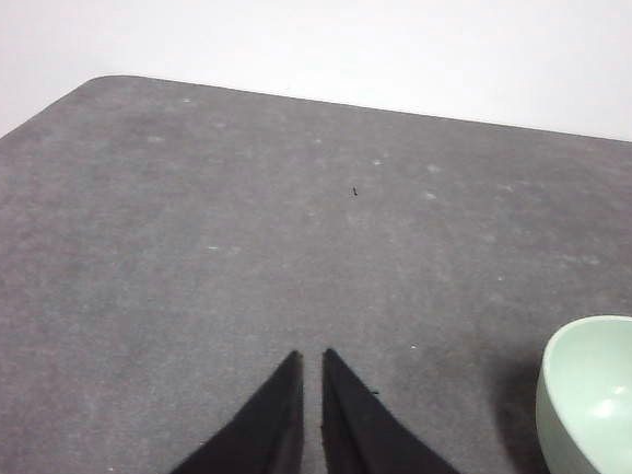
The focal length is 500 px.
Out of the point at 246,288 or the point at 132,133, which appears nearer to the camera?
the point at 246,288

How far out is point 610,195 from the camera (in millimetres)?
561

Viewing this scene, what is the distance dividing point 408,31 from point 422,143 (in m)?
0.168

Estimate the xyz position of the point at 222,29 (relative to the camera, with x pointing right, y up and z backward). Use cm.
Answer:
(-12.5, 27.7, -66.9)

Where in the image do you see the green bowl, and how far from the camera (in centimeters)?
(600,403), 27.2 centimeters

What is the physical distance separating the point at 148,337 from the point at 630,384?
271 mm

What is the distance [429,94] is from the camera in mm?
719

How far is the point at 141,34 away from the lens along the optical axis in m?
0.670

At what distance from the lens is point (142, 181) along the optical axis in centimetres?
45.0

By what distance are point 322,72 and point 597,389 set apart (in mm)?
551

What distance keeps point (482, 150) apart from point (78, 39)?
553 mm

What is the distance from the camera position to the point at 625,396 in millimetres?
274

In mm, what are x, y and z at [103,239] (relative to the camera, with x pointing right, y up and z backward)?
(-156, -2, -366)

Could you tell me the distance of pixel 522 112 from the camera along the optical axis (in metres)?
0.734

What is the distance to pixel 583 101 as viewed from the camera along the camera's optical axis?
0.727 m

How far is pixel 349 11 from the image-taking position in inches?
26.01

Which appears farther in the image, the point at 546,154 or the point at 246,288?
the point at 546,154

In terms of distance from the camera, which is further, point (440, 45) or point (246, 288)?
point (440, 45)
